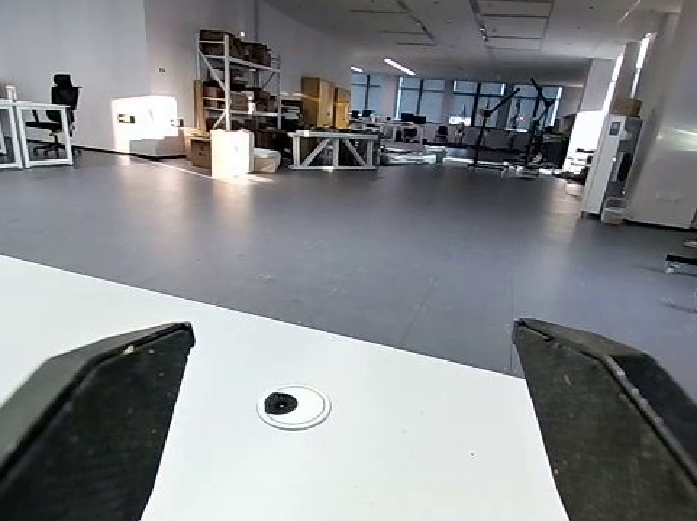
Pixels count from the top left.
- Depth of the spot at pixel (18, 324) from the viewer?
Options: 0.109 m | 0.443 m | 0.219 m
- 0.443 m
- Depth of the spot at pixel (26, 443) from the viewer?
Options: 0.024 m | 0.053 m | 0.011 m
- 0.053 m
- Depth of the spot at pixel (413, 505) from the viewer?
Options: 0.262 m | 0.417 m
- 0.262 m
